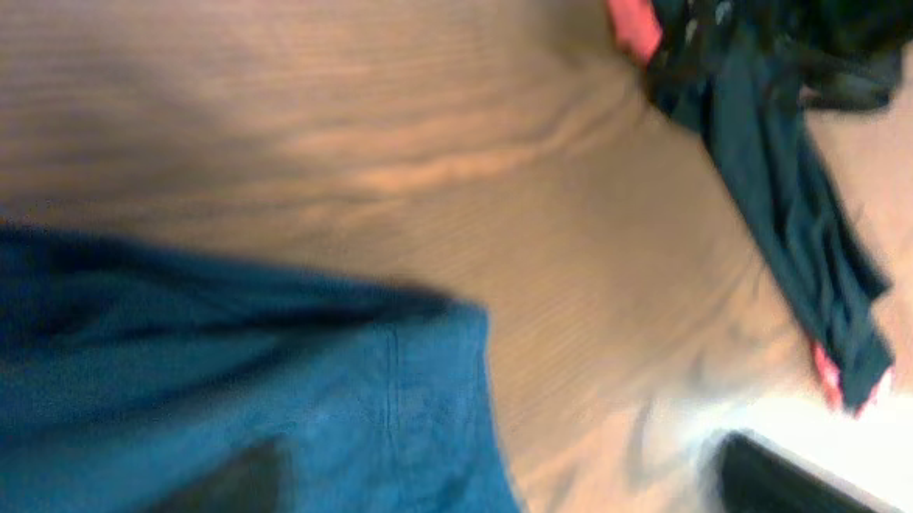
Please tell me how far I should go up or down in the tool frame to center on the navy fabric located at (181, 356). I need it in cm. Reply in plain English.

The up/down move of the end effector in its own frame that lines it up with the navy fabric located at (181, 356) is 4.3 centimeters down.

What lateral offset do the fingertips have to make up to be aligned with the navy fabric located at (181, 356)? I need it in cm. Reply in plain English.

In the left-right direction, the navy fabric located at (181, 356) is displaced from the claw by 12.7 centimeters to the left.

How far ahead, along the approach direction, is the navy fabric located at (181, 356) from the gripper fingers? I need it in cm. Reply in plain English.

The forward offset of the navy fabric located at (181, 356) from the gripper's fingertips along the tool axis is 9.5 centimeters.

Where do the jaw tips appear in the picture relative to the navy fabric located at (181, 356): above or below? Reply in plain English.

In the picture, the jaw tips are below the navy fabric located at (181, 356).

